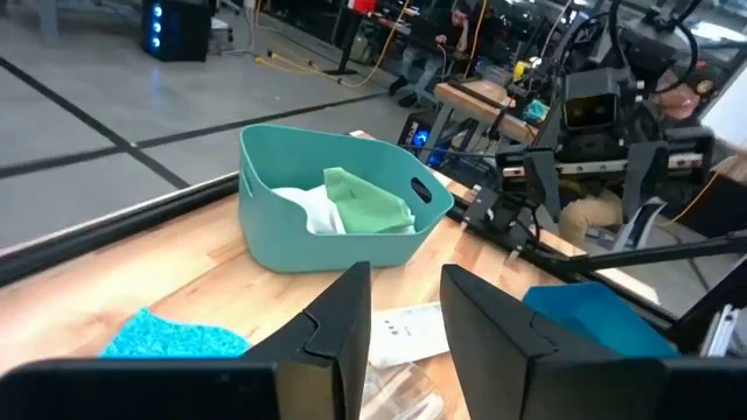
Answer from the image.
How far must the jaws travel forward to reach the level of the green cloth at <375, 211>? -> about 39.6 centimetres
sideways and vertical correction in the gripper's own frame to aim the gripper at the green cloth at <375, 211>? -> 1.2 centimetres to the left; 12.1 centimetres down
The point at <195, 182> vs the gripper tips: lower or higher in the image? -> higher
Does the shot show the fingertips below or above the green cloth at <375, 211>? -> below
